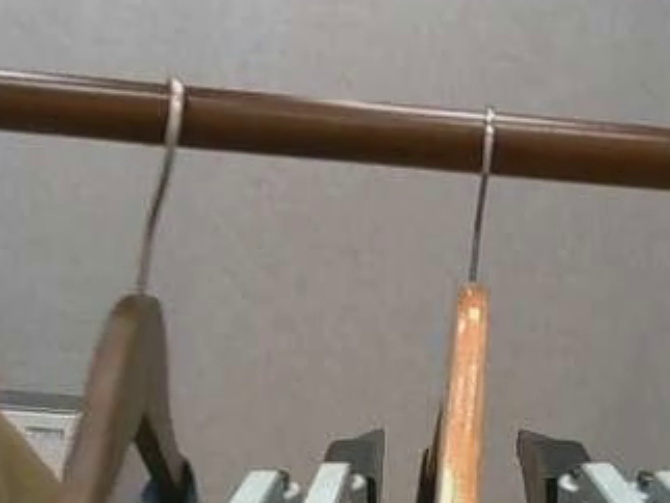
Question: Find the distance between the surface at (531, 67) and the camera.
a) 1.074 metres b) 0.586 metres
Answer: a

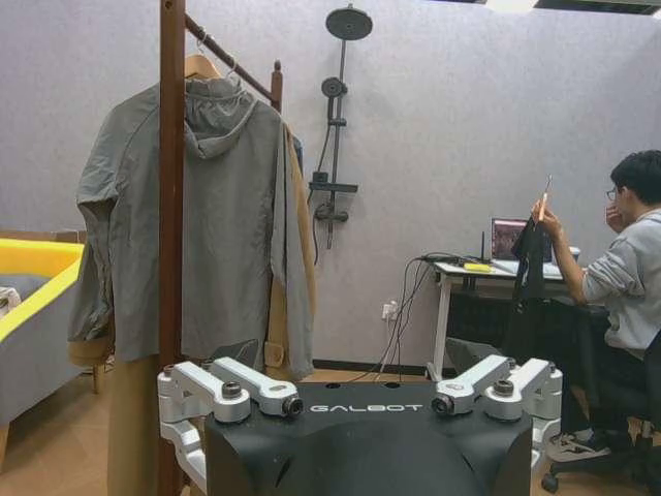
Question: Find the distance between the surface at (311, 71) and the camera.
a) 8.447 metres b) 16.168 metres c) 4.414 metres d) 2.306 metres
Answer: d

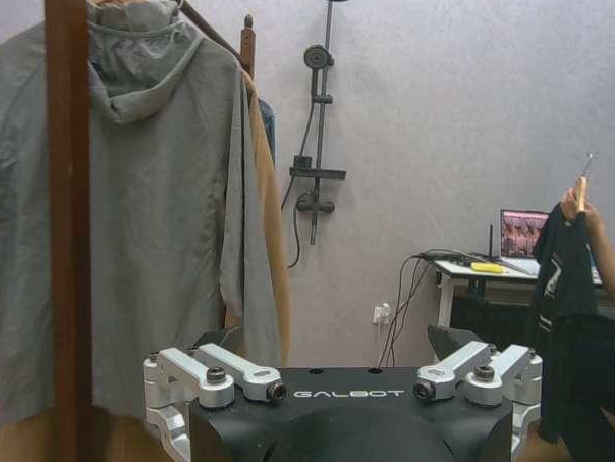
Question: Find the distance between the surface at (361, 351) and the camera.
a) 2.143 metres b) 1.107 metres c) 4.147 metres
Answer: a

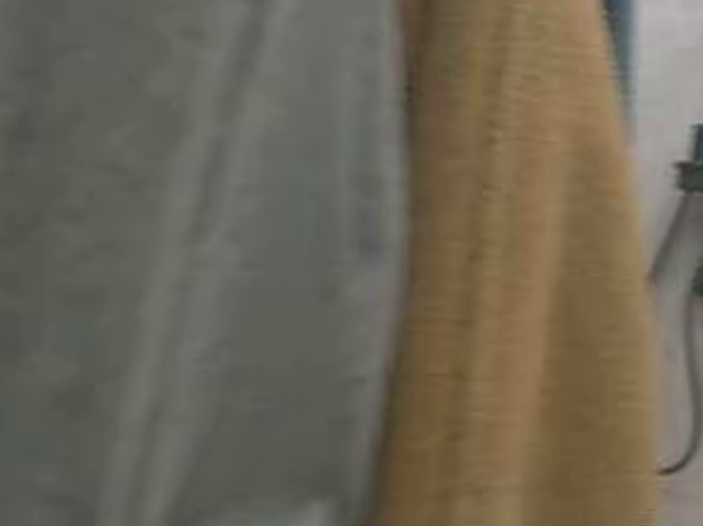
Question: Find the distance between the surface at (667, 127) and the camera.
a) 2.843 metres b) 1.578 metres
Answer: b

